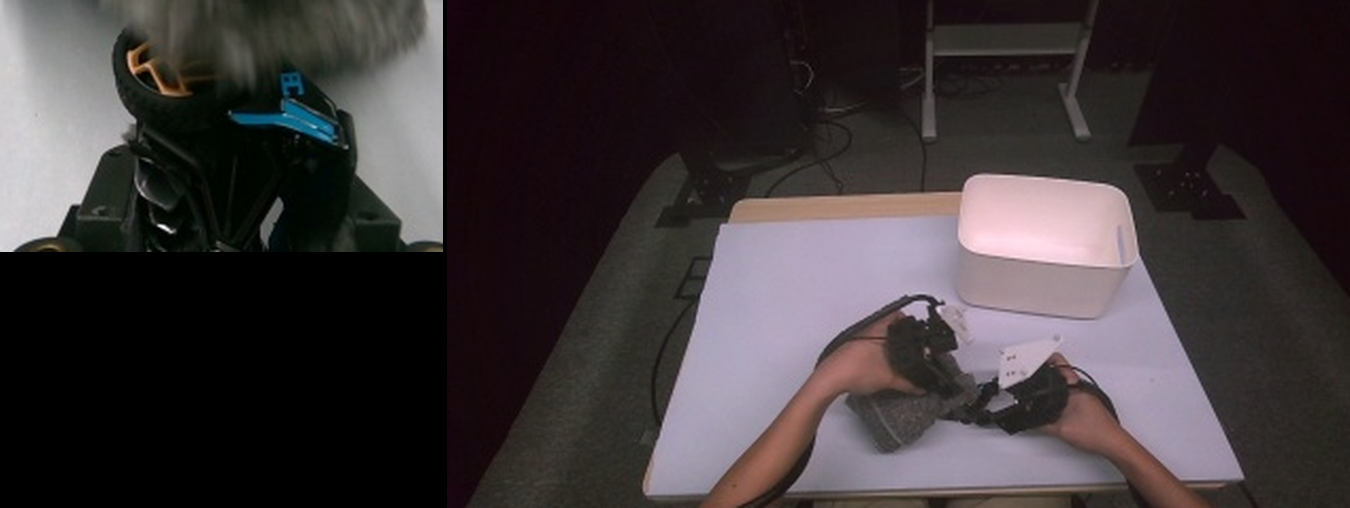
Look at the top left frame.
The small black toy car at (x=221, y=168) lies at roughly 79 millimetres from the camera.
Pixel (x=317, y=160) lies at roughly 78 millimetres from the camera.
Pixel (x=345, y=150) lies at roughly 74 millimetres from the camera.
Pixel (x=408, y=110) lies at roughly 150 millimetres from the camera.
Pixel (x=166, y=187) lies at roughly 79 millimetres from the camera.
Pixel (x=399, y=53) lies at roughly 162 millimetres from the camera.
